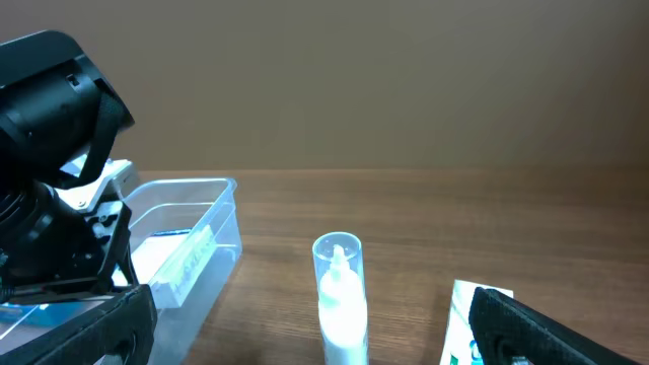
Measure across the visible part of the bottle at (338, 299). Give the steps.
True size ≈ 2.9 cm
Edges: (318, 301), (364, 297)
Size in pixels = √((364 - 318)² + (301 - 297)²) = 46 px
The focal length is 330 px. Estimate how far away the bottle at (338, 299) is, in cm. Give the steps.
Distance from the camera = focal length · true size / size in pixels = 330 · 2.9 / 46 = 20.8 cm
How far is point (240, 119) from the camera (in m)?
0.629
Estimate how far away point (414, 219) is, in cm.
45.1
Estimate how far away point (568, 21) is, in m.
0.444
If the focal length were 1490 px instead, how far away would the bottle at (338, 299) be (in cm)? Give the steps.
Distance from the camera = focal length · true size / size in pixels = 1490 · 2.9 / 46 = 93.9 cm
